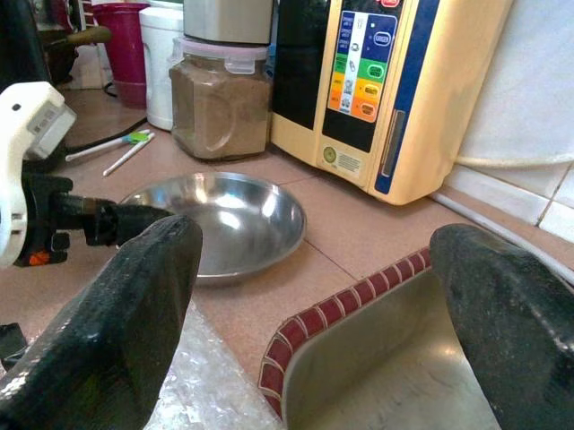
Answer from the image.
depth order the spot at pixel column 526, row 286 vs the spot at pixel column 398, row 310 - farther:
spot at pixel column 398, row 310
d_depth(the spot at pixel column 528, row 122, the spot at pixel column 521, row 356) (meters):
0.34
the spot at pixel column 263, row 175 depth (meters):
0.46
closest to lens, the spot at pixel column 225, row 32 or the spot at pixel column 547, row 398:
spot at pixel column 547, row 398
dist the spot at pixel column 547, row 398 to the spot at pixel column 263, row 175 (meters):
0.42
